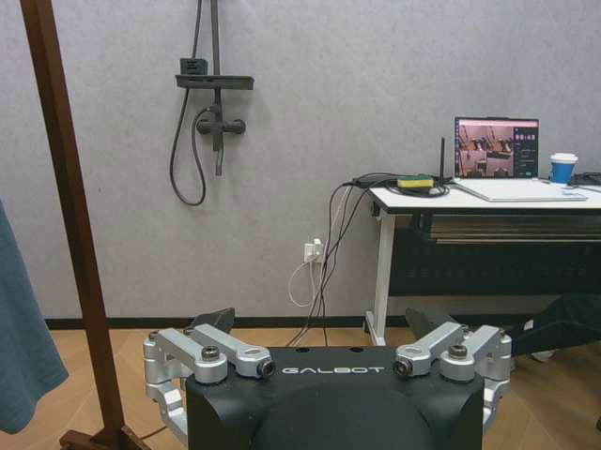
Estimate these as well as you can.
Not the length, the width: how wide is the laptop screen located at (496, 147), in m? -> Approx. 0.219 m
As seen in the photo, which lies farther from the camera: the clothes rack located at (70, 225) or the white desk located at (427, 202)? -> The white desk
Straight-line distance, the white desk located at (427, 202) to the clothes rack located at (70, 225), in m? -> Approx. 0.956 m
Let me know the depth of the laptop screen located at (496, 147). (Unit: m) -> Approx. 1.238 m
